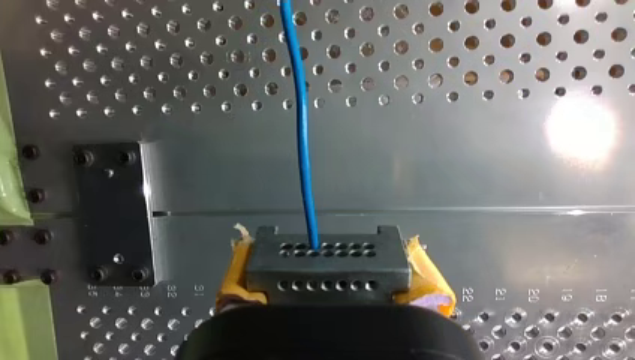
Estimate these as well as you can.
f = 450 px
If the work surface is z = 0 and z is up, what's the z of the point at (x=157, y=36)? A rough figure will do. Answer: It's 0in up.
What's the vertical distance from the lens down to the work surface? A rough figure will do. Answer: It's 11in up.
